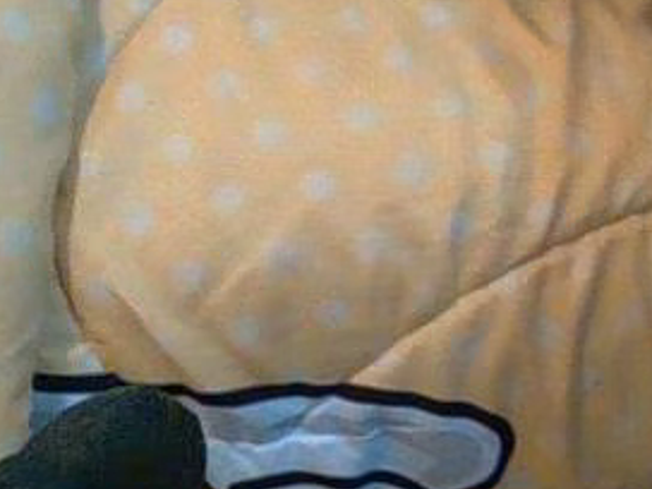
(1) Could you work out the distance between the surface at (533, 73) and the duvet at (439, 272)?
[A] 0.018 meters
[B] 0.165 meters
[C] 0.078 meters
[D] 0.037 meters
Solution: C
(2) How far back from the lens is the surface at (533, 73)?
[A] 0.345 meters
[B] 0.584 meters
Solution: A
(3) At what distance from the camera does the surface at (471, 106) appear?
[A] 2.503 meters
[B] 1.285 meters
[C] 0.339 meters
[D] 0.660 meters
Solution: C
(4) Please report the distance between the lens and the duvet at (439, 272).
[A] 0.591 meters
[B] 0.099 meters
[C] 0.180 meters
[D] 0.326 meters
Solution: D
